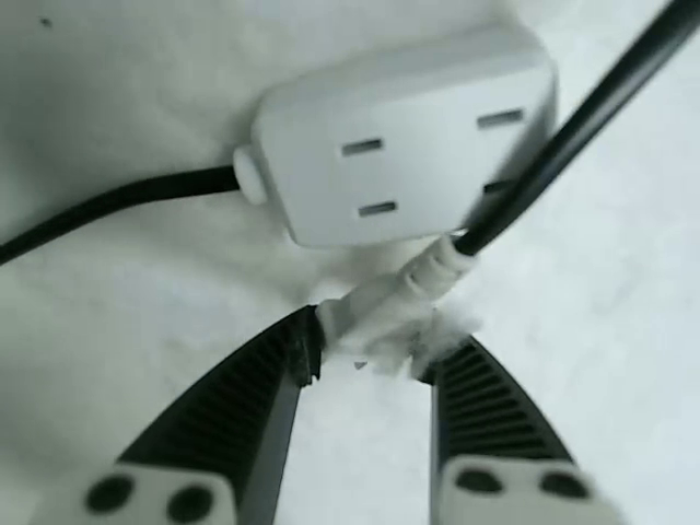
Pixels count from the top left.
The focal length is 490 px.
Please determine how far apart the outlet @ (404, 131) and the held plug @ (377, 317) are. Use mm. Digits only.
45

what is distance of the outlet @ (404, 131) to the camera
Use mm. Digits only.
78

Is point (340, 341) nearer to the camera than point (135, 35), or the other way round?
point (135, 35)

Work out which of point (189, 381) and point (599, 188) is closer to the camera.
point (599, 188)

Let me know the depth of point (181, 197). Use mm. Digits only.
104

How much distance lies between point (517, 234) and point (340, 341), point to point in mm? Digits only.
48

What distance separates the held plug @ (377, 317) from the camera in mm? Digits only.
109

